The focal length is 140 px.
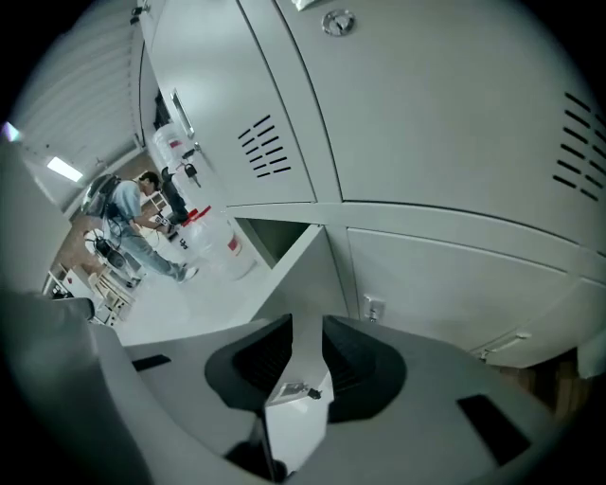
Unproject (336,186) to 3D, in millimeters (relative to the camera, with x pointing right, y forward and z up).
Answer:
(32, 133, 56)

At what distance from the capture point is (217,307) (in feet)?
2.757

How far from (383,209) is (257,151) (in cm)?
15.8

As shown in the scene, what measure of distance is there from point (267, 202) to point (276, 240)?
0.861ft

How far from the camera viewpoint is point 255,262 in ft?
3.311

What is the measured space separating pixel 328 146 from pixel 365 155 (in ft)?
0.111

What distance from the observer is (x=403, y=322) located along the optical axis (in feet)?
0.740

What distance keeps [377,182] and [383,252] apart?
3.24 inches

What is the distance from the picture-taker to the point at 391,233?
0.436ft

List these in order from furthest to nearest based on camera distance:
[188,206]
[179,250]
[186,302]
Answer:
[179,250] → [188,206] → [186,302]

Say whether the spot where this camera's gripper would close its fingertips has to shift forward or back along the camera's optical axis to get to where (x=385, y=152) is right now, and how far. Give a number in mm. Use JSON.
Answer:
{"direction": "back", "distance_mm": 18}

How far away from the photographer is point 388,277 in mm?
175

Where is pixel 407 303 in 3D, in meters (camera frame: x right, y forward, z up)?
(0.161, 0.185, -0.094)

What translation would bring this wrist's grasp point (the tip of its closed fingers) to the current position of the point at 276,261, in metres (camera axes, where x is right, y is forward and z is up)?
(-0.089, 0.370, -0.011)

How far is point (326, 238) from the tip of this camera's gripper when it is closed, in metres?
0.113

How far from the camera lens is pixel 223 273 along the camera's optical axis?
900mm

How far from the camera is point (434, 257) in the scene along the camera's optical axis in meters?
0.115

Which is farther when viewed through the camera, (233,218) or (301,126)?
(233,218)

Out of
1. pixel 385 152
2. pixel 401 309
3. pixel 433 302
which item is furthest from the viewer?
pixel 401 309

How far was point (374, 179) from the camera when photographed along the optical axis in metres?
0.108

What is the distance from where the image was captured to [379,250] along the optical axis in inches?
6.13

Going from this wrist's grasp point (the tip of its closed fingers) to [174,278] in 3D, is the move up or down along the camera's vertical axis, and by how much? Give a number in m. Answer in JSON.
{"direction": "down", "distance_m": 0.309}

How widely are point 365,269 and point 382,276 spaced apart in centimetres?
2.6

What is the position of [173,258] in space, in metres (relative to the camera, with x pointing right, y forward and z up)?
(-2.268, 1.970, -0.261)

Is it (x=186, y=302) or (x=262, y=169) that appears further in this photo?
(x=186, y=302)

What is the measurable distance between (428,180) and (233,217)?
380 millimetres
